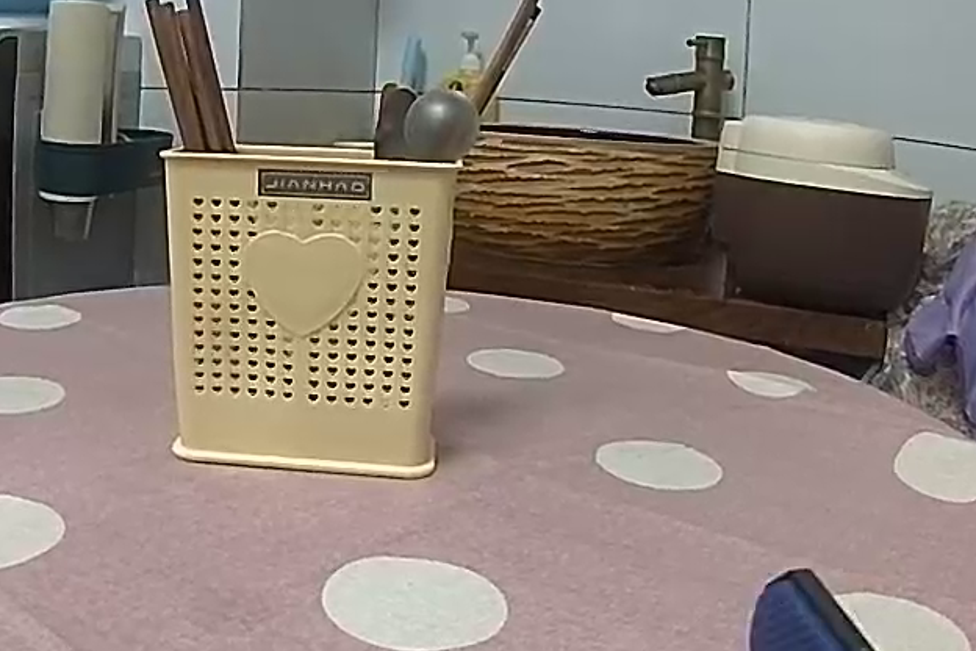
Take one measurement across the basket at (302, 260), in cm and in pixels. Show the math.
True span ≈ 13.3 cm
Edges: (171, 296), (442, 317)
Apparent span = √((442 − 171)² + (317 − 296)²) = 272 px
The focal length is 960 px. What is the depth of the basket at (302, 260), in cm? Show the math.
Depth = focal length × true span / apparent span = 960 × 13.3 / 272 = 46.9 cm
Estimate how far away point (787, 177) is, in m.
0.864
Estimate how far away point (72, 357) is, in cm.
65.2
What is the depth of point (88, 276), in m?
1.241
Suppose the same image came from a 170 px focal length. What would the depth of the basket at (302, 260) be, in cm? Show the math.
Depth = focal length × true span / apparent span = 170 × 13.3 / 272 = 8.3 cm
